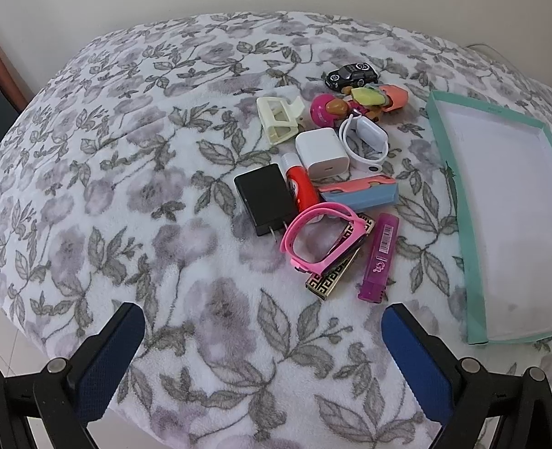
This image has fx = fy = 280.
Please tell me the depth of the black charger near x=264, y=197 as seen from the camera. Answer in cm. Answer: I'd estimate 23.6 cm.
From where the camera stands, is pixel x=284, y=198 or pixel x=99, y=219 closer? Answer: Pixel x=284, y=198 sits closer.
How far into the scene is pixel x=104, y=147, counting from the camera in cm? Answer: About 32.4 cm.
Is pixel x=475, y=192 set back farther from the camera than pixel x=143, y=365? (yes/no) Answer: Yes.
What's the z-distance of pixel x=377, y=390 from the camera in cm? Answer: It's 18.3 cm away.
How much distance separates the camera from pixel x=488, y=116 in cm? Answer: Estimated at 28.9 cm.
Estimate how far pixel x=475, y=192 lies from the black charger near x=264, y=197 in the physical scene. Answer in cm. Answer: approx 22.9 cm
